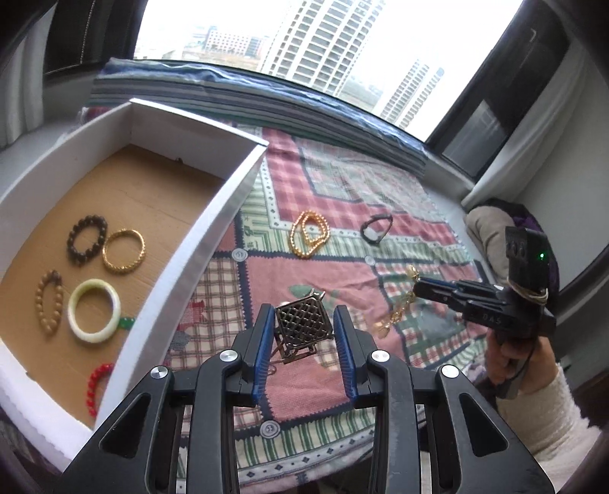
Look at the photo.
[request] How far does the camera sit from the spot at column 287, row 151, in cm? Just the number.
[reply] 54.9
[request] Depth estimate for the spot at column 107, row 284, please. In cm, please. Just the number.
[reply] 20.8
[request] Please report the distance between the lens and the spot at column 307, row 371. In cm, please. Just the number.
[reply] 26.7
[request] Find the distance between the spot at column 132, row 255 and the spot at column 451, row 221. In cm, please. Just the number.
[reply] 103.4
[request] Is the spot at column 451, row 221 in excess of 50 cm from the lens? (yes/no)
[reply] Yes
[request] Depth reading at the spot at column 325, row 380, in cm? Just the number.
[reply] 26.2
